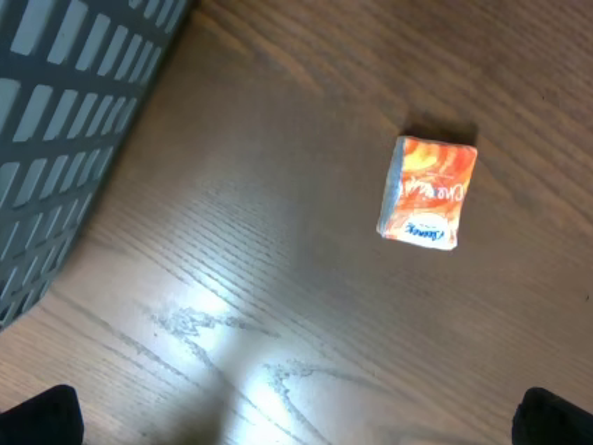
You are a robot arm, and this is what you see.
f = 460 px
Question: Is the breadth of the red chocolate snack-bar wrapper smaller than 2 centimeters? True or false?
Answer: false

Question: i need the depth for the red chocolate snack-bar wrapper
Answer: 31.6 centimeters

